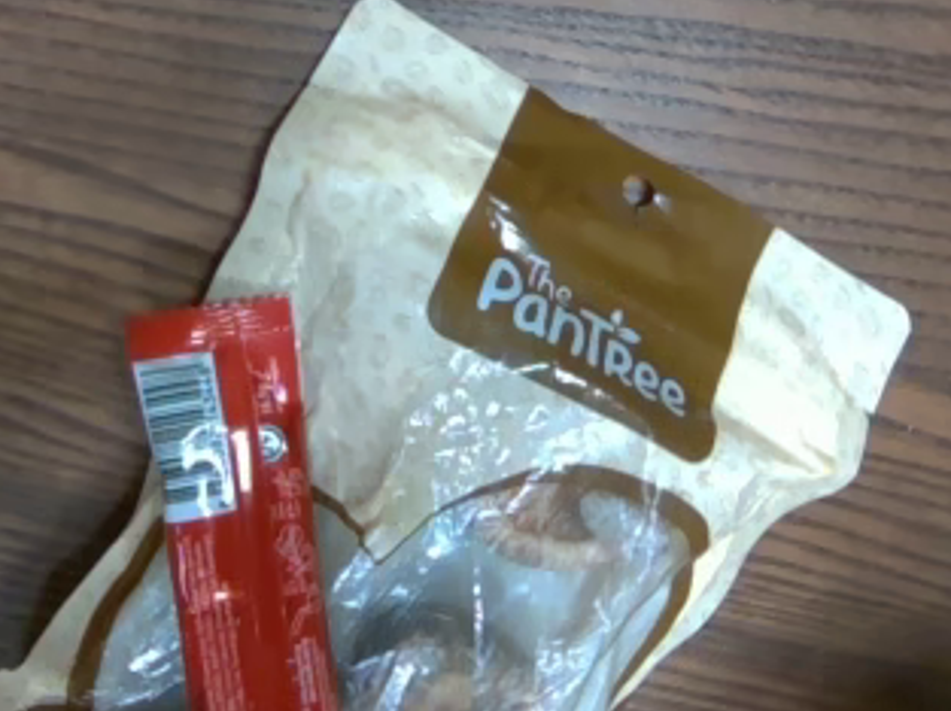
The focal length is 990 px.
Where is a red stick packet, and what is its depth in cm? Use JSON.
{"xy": [214, 353], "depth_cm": 19.9}
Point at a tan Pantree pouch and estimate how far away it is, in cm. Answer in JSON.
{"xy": [593, 353], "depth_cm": 20.7}
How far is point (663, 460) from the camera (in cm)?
20.8
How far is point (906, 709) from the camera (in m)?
0.249
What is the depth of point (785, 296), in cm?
23.4
